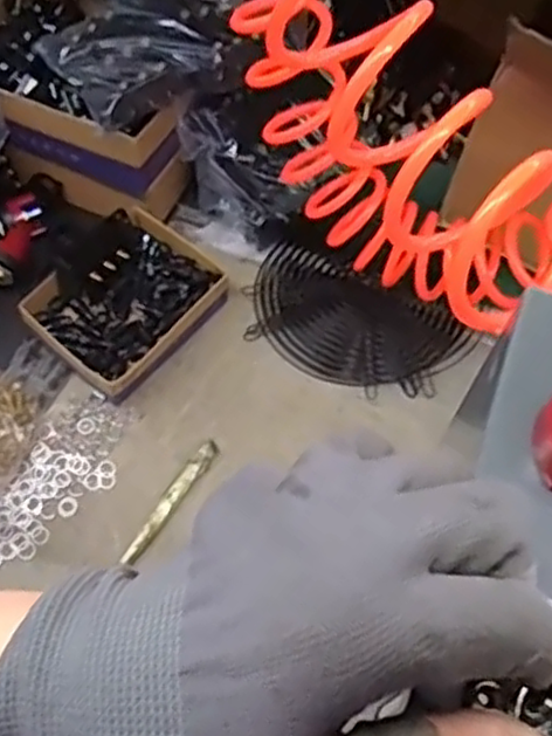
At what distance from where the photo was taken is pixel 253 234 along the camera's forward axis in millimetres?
857

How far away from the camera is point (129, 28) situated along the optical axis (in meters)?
0.772

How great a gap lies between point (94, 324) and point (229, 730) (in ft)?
2.199

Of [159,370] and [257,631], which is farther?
[159,370]

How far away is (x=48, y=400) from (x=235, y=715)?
64.2 cm

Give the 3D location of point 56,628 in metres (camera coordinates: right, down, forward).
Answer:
(-0.055, 0.066, 0.195)

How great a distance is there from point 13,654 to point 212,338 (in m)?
0.631

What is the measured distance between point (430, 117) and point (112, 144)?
1.212ft

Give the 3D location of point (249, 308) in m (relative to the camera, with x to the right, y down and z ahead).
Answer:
(-0.029, -0.060, 0.832)

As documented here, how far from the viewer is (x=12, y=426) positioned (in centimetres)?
73.3

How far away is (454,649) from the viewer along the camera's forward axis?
0.173 metres

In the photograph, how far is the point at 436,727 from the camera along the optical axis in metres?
0.184

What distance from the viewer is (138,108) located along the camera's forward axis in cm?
73.8

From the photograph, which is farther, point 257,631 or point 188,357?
point 188,357

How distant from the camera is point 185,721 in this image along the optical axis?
0.559 feet

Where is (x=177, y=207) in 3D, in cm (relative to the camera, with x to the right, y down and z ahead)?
(-11.0, -17.4, 88.6)

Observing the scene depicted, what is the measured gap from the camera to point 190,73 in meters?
0.743

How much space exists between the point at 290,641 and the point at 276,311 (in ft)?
2.240

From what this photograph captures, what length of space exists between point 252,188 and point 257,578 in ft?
2.338

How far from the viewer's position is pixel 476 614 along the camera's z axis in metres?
0.179
